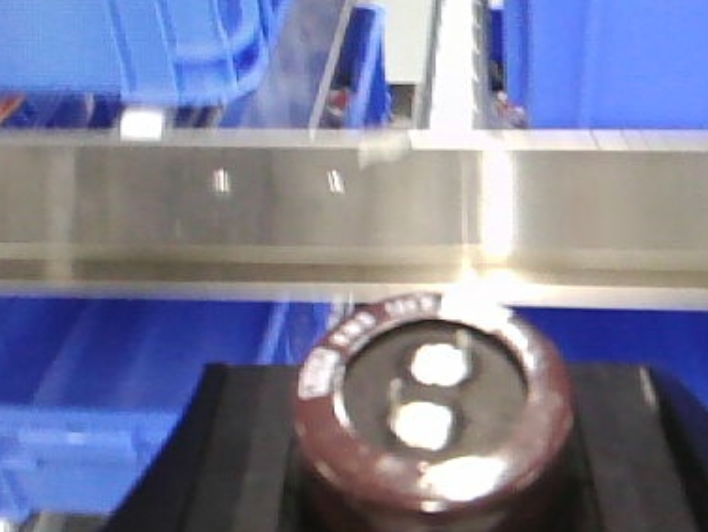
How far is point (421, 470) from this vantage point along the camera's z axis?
0.092 meters

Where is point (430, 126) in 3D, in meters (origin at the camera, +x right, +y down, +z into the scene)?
(0.045, -0.080, 0.534)

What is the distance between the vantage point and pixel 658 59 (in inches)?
15.66

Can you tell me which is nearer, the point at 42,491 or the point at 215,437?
the point at 215,437

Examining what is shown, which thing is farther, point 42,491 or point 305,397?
point 42,491

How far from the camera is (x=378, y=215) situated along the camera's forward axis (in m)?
0.484

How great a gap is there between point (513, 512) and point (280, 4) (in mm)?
466

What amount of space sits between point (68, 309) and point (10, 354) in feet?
0.412

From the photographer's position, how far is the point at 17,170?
513 millimetres

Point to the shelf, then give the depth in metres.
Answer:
(675, 213), 0.461 metres

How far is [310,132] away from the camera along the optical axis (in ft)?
1.556

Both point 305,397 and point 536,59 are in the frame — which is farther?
point 536,59

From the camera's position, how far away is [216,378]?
0.368 feet

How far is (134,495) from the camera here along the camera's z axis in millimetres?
91

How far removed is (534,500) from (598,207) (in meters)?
0.390

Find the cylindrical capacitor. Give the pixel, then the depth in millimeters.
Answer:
(430,410), 99 millimeters

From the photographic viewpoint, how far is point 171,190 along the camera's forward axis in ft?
1.637

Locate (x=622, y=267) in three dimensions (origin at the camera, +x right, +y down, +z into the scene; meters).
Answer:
(0.137, 0.001, 0.470)

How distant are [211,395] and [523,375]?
0.113ft
